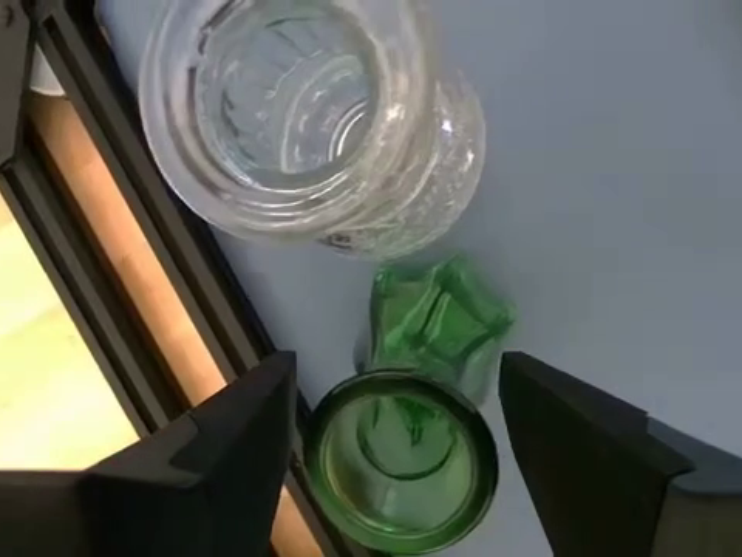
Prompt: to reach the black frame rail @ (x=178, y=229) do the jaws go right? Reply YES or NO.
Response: NO

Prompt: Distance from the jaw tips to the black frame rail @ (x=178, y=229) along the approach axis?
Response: about 11.5 centimeters

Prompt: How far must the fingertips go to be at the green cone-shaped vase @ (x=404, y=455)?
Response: about 1.8 centimeters

